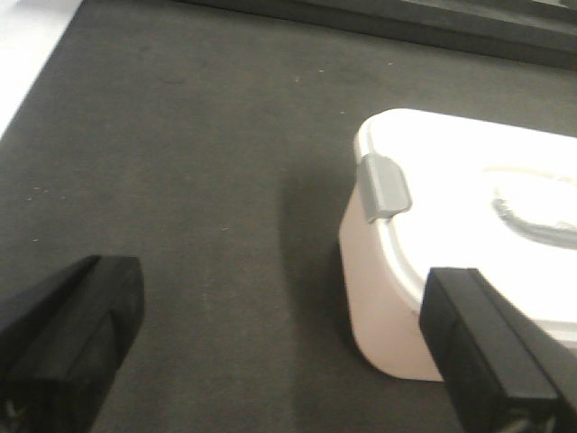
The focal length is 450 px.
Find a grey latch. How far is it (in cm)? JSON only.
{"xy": [385, 198], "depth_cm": 33.8}
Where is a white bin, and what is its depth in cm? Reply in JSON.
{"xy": [489, 198], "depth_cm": 35.6}
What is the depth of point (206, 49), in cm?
76.9
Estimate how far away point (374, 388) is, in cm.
40.4
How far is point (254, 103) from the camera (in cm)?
69.1
